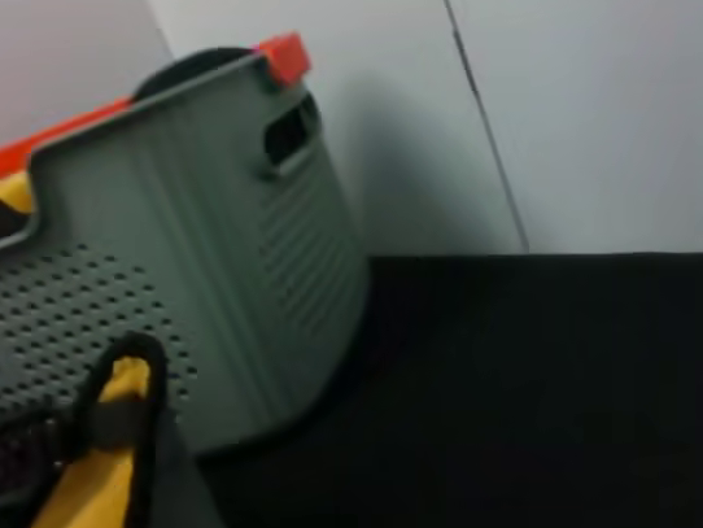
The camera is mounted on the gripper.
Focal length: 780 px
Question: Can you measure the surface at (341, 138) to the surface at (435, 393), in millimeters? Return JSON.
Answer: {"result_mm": 302}

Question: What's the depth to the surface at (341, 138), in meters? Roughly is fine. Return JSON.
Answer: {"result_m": 0.67}

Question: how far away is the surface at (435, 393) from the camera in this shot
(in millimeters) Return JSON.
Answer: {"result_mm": 432}

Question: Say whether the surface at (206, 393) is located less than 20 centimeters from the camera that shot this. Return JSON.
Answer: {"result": false}

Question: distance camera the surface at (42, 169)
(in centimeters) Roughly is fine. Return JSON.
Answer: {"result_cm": 37}

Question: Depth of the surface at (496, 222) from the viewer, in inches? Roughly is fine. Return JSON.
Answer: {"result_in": 23}

